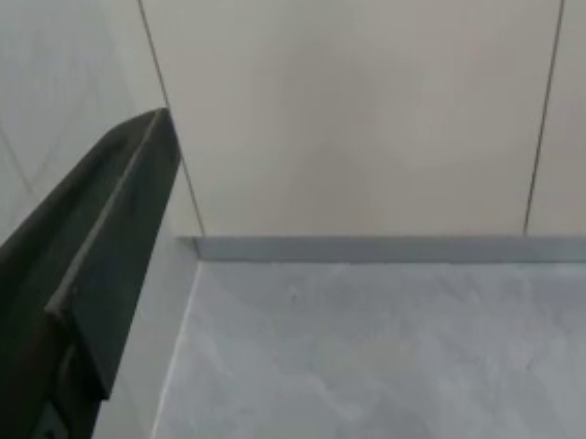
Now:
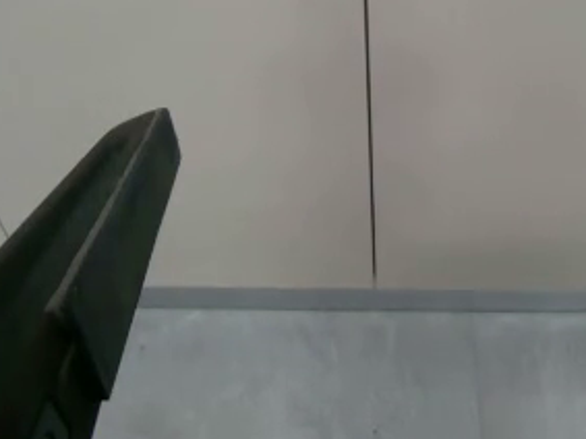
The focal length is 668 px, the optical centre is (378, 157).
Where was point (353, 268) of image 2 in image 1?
[504, 216]
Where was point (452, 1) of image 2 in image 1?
out of view
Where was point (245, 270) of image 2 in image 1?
[409, 217]
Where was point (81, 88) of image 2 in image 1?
[298, 39]
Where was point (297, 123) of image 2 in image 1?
[488, 71]
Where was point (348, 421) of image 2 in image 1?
[501, 358]
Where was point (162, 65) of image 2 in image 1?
[378, 16]
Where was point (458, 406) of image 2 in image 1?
out of view
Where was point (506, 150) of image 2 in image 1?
out of view
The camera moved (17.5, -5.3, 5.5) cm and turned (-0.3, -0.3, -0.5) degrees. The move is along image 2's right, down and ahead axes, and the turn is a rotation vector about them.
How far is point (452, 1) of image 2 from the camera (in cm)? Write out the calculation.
Same point in image 1: out of view, so can't triangulate
Estimated depth: about 49.0 cm
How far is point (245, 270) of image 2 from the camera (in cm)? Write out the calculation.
Same point in image 1: (409, 217)
Lens distortion: small
Corrected for the turn = (409, 217) rotated by (0.3, 0.3, 0.5) degrees = (412, 214)
Parallax in x = 412 - 245 = 167 px
Pixels from centre = 412 - 378 = 34 px
Depth = (focal length * move right - pixels from centre * move ahead) / parallax = (668 * 17.5 - 34 * 5.5) / 167 = (11690 - 187) / 167 = 11503 / 167 = 68.9 cm
